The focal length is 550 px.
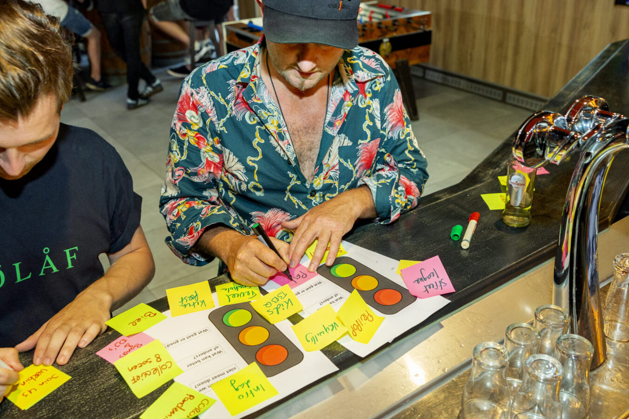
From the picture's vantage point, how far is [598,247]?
1.23 m

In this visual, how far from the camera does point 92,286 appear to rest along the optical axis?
1249 mm

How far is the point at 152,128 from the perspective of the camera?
491cm

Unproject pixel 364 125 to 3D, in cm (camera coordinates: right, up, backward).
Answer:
(14, 24, -155)

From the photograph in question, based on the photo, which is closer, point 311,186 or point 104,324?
point 104,324

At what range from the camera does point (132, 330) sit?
1061mm

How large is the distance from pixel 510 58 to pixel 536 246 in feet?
14.6

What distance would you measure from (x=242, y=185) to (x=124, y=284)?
0.42 meters

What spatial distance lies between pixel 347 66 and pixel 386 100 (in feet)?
0.49

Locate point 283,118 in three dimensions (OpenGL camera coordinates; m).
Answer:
(-0.08, 0.25, -1.50)

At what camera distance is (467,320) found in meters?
1.08

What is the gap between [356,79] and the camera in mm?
1539

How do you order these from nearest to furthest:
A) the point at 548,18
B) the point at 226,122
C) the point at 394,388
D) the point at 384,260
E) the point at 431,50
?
the point at 394,388 < the point at 384,260 < the point at 226,122 < the point at 548,18 < the point at 431,50

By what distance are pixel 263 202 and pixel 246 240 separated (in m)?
0.32

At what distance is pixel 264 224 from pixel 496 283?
69cm

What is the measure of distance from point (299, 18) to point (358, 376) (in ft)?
2.63

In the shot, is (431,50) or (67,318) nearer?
(67,318)

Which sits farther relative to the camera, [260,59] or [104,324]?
[260,59]

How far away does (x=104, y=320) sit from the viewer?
1.11 meters

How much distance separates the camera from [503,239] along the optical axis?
4.25 ft

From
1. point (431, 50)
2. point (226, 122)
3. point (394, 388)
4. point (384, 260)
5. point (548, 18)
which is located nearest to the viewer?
point (394, 388)

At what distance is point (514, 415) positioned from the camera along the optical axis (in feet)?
2.76

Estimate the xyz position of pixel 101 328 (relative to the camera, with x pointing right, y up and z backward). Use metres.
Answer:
(-0.40, -0.23, -1.08)
